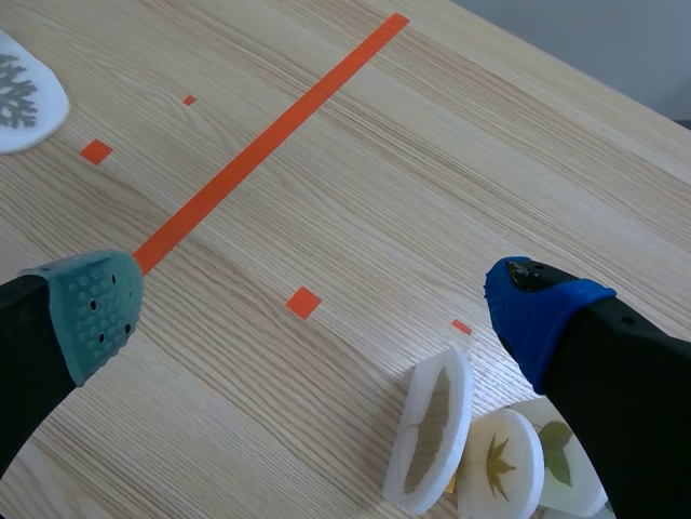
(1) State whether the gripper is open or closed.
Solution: Open
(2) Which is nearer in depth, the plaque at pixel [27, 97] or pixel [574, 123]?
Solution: the plaque at pixel [27, 97]
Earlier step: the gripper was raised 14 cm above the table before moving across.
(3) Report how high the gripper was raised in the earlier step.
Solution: 14 cm
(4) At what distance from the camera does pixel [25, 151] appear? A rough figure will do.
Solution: about 345 millimeters
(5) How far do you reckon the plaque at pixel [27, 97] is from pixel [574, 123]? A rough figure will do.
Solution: about 519 millimeters
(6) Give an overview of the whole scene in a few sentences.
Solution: Two dark gripper fingers, one with a teal pad and the other with a blue covering, reach over a light wood-grain tabletop. A long orange stripe and several small orange marks are on the surface. White pieces with plant designs sit at the lower right, and another is partly visible at the upper left.
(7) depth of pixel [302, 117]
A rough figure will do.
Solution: about 395 millimeters
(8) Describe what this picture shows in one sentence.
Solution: A gripper with two padded fingers is held over a light wood-grain table marked with orange tape, with white pieces bearing leaf designs near the edges of the view.
